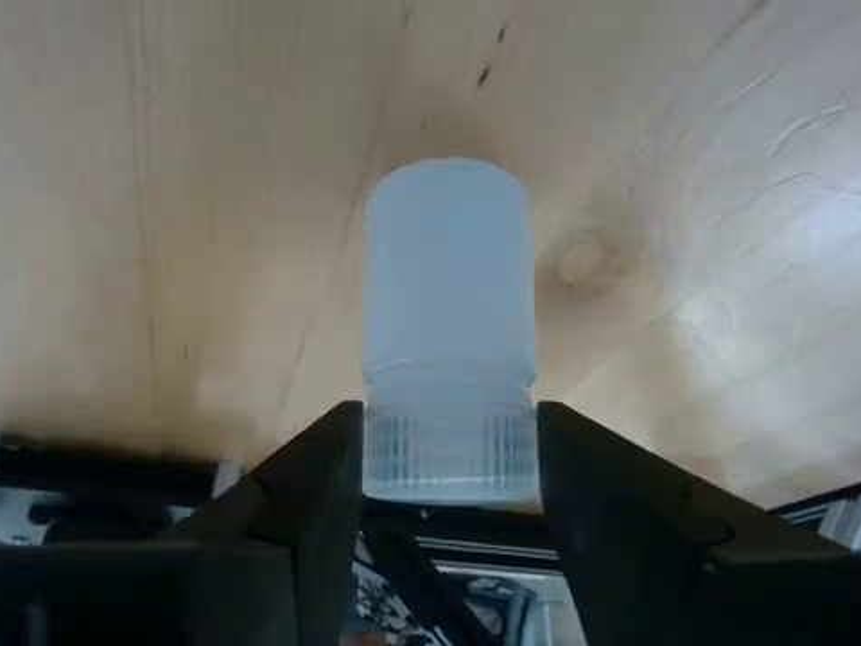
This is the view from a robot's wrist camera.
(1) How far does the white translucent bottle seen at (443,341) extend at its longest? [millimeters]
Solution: Roughly 64 mm at its longest.
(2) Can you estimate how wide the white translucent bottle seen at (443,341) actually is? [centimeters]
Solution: Probably around 3.2 cm.
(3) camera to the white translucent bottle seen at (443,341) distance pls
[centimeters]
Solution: Roughly 9.9 cm.
